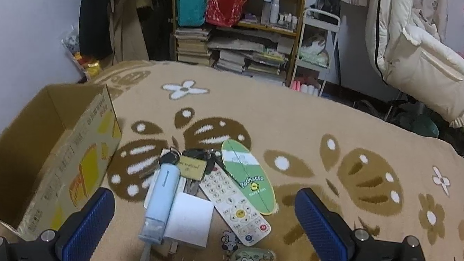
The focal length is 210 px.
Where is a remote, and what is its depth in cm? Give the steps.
Position in the image: (233, 209)
Edges: (221, 217), (246, 196)
Apparent size = √((246 − 221)² + (217 − 196)²) = 33 px
True size ≈ 4.2 cm
Depth = focal length × true size ÷ apparent size = 210 × 4.2 ÷ 33 = 26.7 cm
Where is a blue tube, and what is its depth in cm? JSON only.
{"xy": [162, 197], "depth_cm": 25.3}
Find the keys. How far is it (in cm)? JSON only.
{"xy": [191, 158], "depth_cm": 31.3}
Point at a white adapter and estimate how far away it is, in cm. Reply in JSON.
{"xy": [190, 220], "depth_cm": 24.0}
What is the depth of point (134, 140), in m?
0.365
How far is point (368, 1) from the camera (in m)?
0.756
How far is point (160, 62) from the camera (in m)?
0.633
